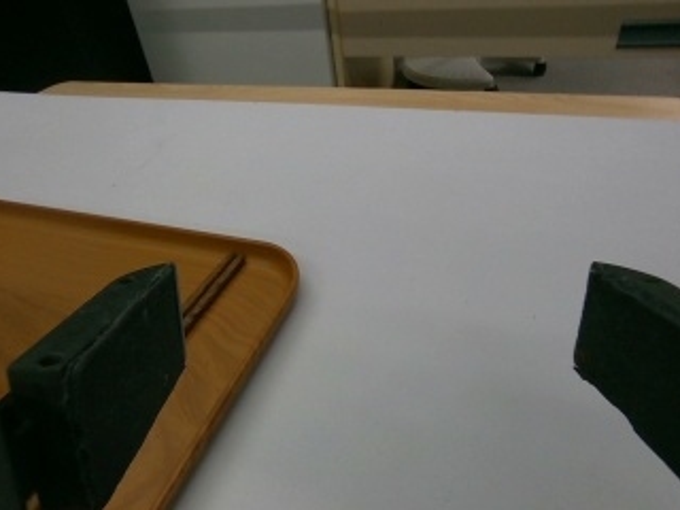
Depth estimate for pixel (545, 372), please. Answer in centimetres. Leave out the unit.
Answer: 19.2
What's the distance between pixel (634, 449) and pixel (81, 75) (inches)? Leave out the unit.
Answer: 59.0
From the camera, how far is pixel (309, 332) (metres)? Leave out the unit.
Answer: 0.224
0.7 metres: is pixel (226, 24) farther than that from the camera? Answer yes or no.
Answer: yes
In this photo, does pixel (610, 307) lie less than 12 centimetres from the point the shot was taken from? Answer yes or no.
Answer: yes
